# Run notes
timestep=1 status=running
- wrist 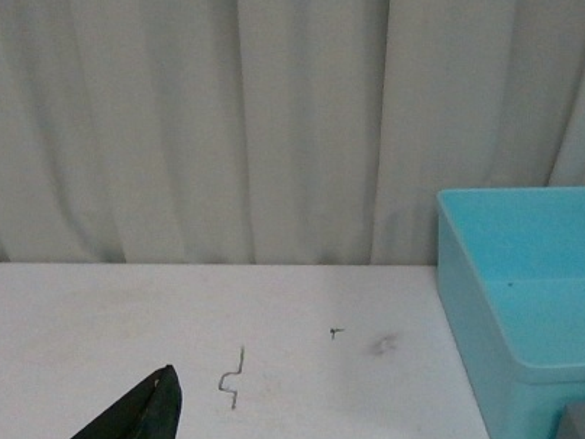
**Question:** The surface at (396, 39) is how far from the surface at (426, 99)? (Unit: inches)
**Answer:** 2.2

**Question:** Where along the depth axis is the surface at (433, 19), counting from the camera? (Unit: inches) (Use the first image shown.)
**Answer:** 17.7

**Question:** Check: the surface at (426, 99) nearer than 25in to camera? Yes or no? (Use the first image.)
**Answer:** yes

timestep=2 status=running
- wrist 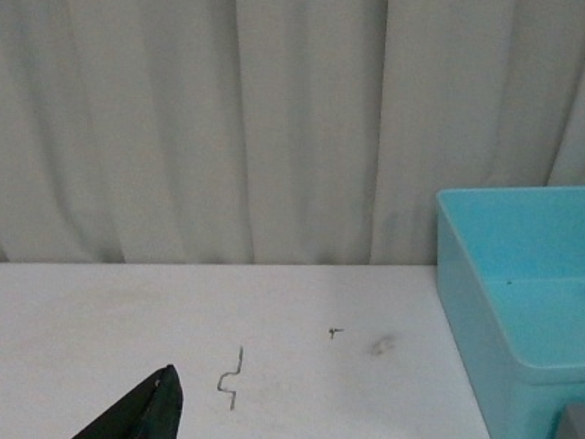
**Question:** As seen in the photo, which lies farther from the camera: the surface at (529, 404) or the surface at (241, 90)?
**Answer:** surface at (241, 90)

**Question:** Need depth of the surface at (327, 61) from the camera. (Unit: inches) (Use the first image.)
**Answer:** 19.2

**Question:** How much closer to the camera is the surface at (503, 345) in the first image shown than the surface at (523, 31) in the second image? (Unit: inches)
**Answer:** 5.0

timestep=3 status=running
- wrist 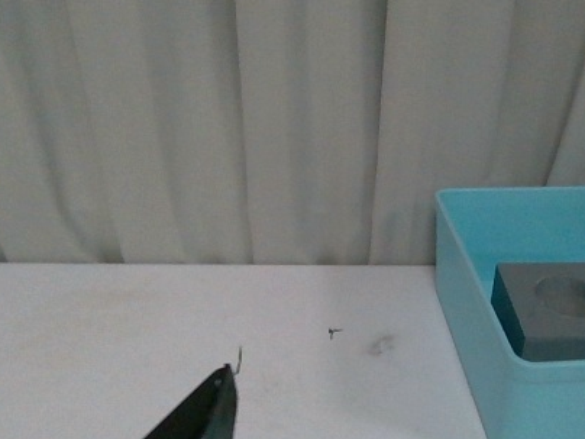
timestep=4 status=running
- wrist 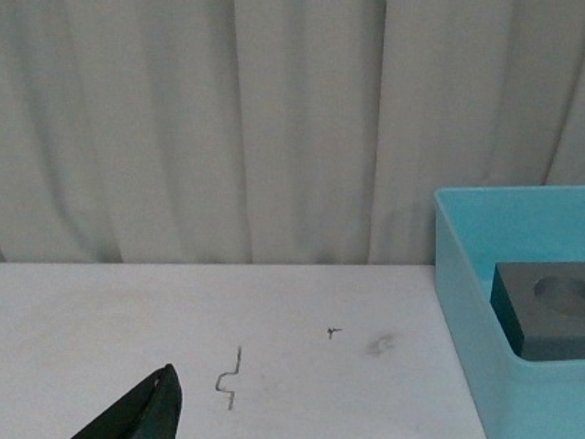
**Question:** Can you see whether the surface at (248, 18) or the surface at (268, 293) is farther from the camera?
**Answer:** surface at (268, 293)

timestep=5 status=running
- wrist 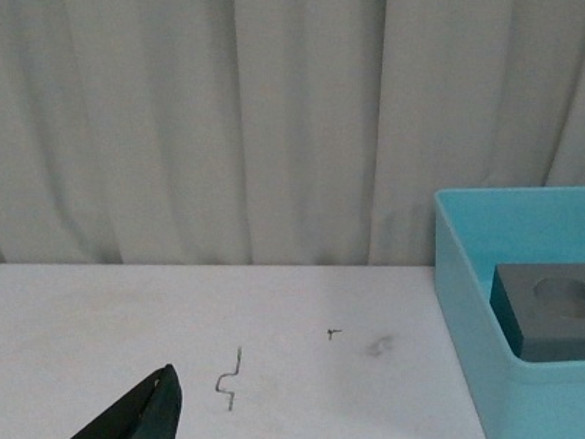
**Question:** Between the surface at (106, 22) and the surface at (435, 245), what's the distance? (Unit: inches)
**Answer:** 14.1

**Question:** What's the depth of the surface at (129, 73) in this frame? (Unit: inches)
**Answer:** 19.6

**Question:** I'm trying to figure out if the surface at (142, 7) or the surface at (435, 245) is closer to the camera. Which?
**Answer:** surface at (142, 7)

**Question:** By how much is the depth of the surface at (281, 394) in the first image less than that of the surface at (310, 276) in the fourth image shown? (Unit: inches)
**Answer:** 5.7

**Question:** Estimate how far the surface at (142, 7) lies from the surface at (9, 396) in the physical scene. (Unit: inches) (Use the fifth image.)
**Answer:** 12.6

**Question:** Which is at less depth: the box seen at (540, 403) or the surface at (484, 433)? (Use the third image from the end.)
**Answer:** box seen at (540, 403)

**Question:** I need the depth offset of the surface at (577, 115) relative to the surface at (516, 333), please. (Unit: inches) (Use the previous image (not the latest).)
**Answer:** 4.4

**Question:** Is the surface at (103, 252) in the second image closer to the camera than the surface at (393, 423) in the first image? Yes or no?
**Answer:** no

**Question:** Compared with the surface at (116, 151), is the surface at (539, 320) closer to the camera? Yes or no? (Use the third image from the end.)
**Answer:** yes

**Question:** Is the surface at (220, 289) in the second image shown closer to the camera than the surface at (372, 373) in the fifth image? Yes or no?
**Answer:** no

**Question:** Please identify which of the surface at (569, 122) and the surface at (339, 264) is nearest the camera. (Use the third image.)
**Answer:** surface at (569, 122)

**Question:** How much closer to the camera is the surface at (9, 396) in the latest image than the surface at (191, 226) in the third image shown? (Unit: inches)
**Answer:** 5.1

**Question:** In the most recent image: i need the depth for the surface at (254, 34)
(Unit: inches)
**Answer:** 18.6

